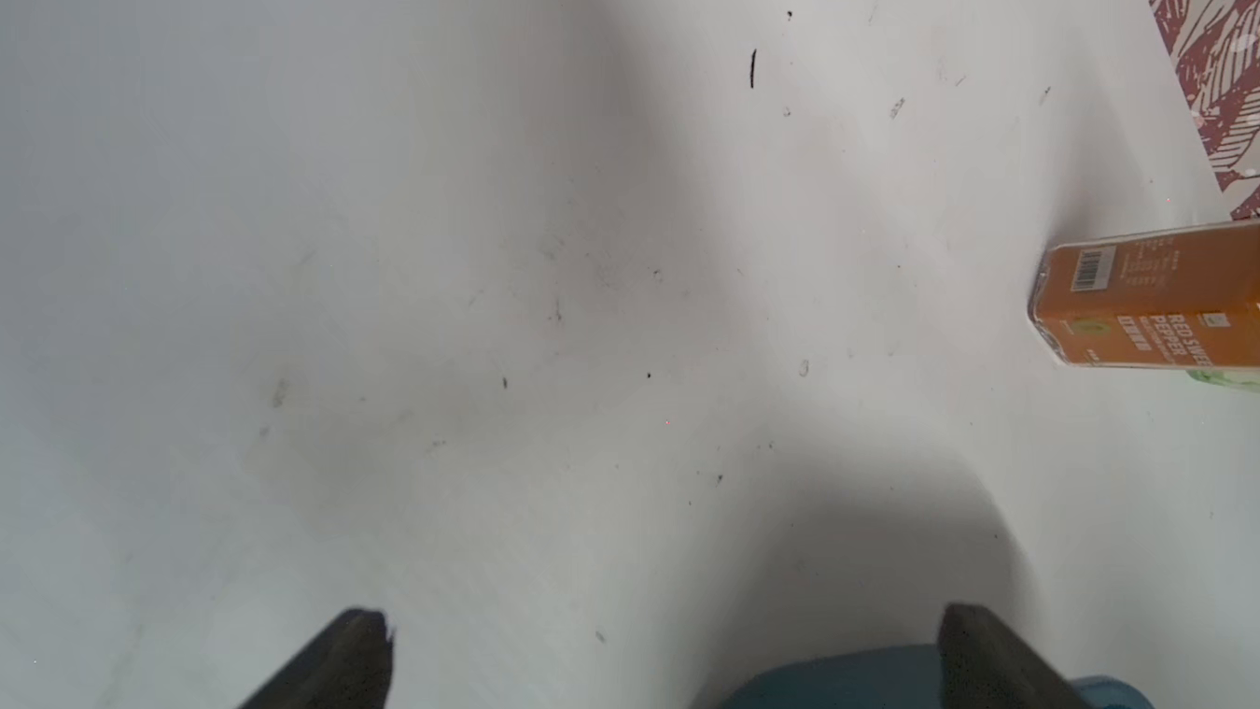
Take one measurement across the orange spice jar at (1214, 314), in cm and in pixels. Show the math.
Physical span ≈ 5.2 cm
Endpoints: (1214, 225), (1214, 367)
Span in the image = 367 - 225 = 142 px
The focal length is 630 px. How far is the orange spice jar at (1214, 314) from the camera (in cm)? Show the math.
Distance from the camera = focal length × physical span / span in the image = 630 × 5.2 / 142 = 23.1 cm
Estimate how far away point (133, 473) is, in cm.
12.3
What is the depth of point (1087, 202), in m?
0.332
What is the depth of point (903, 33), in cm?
26.2
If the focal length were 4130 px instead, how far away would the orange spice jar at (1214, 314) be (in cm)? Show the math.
Distance from the camera = focal length × physical span / span in the image = 4130 × 5.2 / 142 = 151.2 cm
